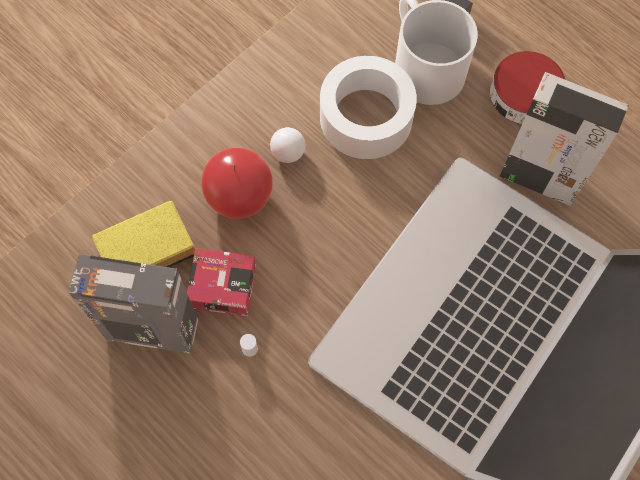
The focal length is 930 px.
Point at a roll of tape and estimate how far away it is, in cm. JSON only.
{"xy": [373, 80], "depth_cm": 110.2}
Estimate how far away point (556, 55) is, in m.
1.941
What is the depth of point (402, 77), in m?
1.076
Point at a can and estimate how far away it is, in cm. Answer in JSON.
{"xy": [520, 82], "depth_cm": 108.9}
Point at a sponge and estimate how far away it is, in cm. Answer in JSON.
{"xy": [148, 238], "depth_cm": 102.2}
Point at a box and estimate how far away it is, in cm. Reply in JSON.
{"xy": [135, 302], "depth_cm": 84.8}
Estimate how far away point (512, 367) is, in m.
0.988
